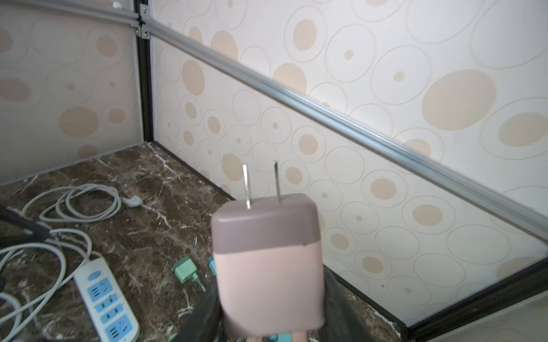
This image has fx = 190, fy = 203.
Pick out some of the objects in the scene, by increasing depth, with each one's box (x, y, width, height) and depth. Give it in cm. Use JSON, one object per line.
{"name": "white power strip", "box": [74, 258, 65, 84], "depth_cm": 37.3}
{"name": "green power adapter", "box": [173, 256, 33, 36], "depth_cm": 47.6}
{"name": "white coiled cable", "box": [21, 183, 101, 40], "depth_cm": 51.5}

